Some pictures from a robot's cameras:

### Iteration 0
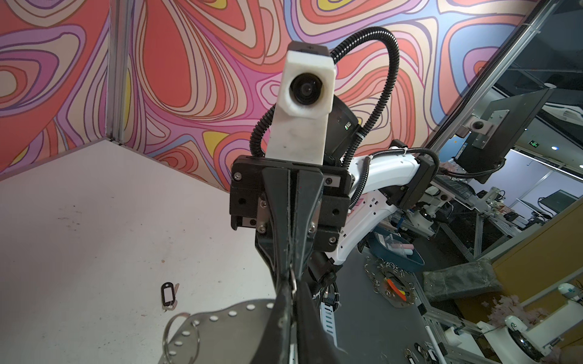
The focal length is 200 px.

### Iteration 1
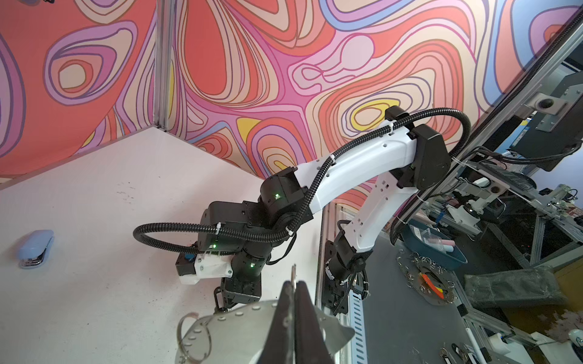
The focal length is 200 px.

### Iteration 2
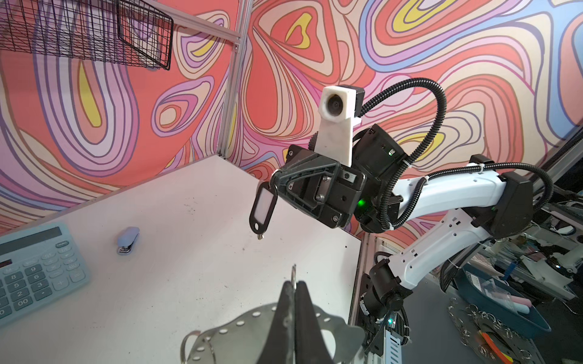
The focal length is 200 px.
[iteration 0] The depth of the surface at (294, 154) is 17.9 cm.
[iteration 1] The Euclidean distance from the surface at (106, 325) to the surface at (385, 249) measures 77.8 cm.
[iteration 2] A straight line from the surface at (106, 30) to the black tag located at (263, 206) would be 52.6 cm long.
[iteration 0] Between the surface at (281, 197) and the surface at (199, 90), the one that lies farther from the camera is the surface at (199, 90).
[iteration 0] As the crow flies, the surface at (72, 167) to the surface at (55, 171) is 3.4 cm.
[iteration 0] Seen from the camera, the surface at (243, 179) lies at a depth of 16.7 cm.
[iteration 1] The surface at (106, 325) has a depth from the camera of 33.3 cm.
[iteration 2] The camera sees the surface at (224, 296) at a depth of 46.3 cm.
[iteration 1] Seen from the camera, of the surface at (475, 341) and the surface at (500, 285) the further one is the surface at (500, 285).
